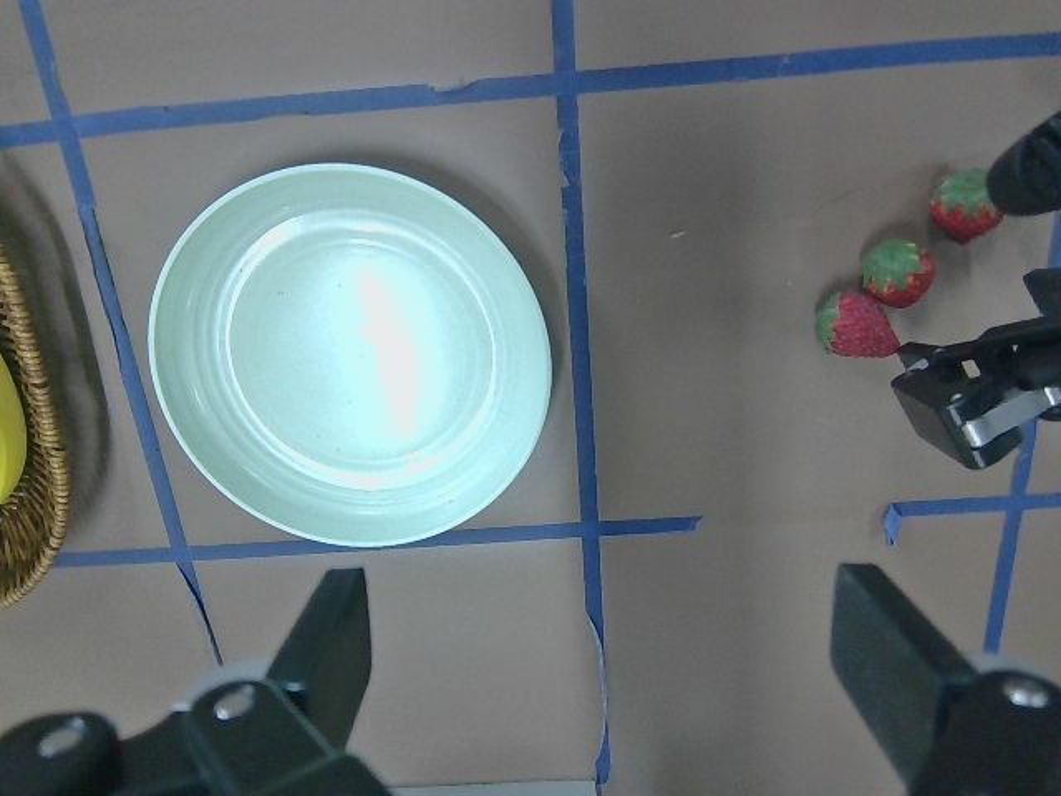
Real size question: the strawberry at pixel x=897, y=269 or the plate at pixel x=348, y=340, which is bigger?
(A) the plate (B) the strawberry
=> A
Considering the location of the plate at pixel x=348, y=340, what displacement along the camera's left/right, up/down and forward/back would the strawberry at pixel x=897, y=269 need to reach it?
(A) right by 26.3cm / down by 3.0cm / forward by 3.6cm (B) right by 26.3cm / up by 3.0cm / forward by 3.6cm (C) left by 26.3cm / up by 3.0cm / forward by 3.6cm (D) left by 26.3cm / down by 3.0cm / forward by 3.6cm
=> D
